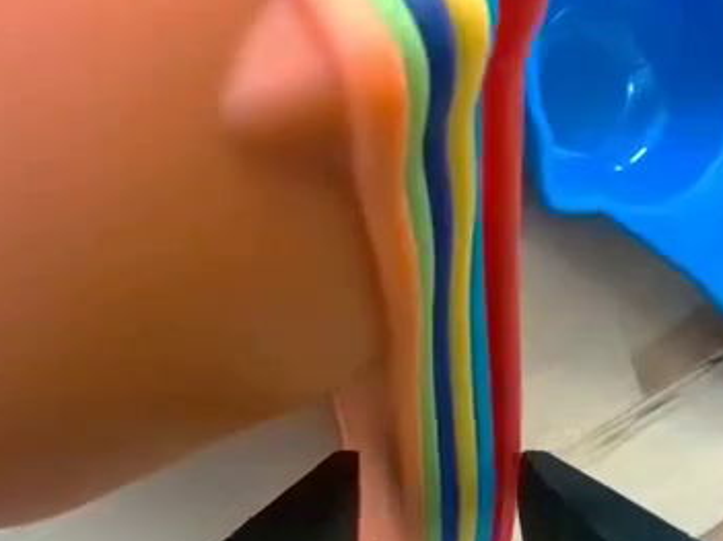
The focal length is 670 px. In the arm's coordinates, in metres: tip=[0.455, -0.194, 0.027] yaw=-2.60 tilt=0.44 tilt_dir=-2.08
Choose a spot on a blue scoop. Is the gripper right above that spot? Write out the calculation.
Blue scoop: pixel (664, 149)
Spot straight below the gripper: (449, 483)
Error right in the image ~ 0.056 m
Error up in the image ~ 0.060 m
Image right, in the arm's axes = (cos(yaw), sin(yaw)) = (cos(-2.60), sin(-2.60)) = (-0.857, -0.516)
Image up, in the arm's axes = (-sin(yaw), cos(yaw)) = (0.516, -0.857)
Move = error right * image right + error up * image up = 0.056 * (-0.857, -0.516) + 0.060 * (0.516, -0.857) = (-0.017, -0.080) m
New position = tip + move = (0.455, -0.194) + (-0.017, -0.080) = (0.438, -0.274) m
Distance to move = sqrt((-0.017)**2 + (-0.080)**2) = 0.082 m
Lined up (within 0.02 m)? 0.082 >= 0.02, so no
